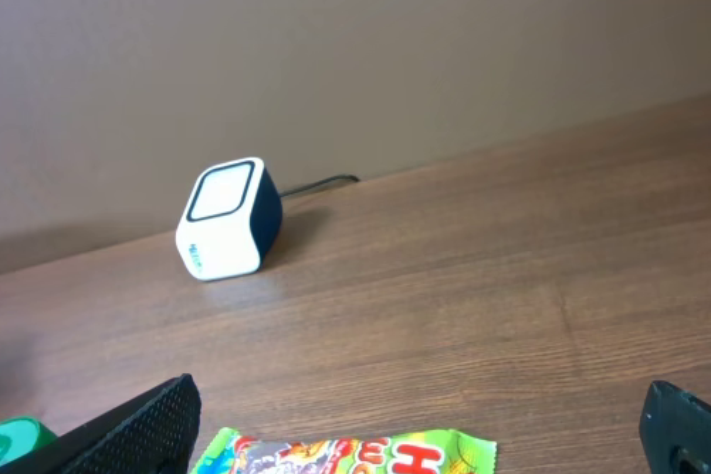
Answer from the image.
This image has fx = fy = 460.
How far laterally do the gripper fingers have to travel to be aligned with the green-lidded jar at pixel (x=19, y=434)? Round it. Use a full sentence.
The lateral offset of the green-lidded jar at pixel (x=19, y=434) from the gripper fingertips is 21 cm left.
Figure out the three-component gripper-frame offset to the green snack bag at pixel (x=434, y=460). Round it. Use a full sentence.
The three-part move needed to put the fingertips on the green snack bag at pixel (x=434, y=460) is 1 cm right, 13 cm down and 9 cm forward.
What is the depth gap between the gripper fingertips and the green-lidded jar at pixel (x=19, y=434), along the approach direction only? Round it. Use a full sentence.
Only counting the approach direction, the green-lidded jar at pixel (x=19, y=434) is forward of the fingertip plane by 10 cm.
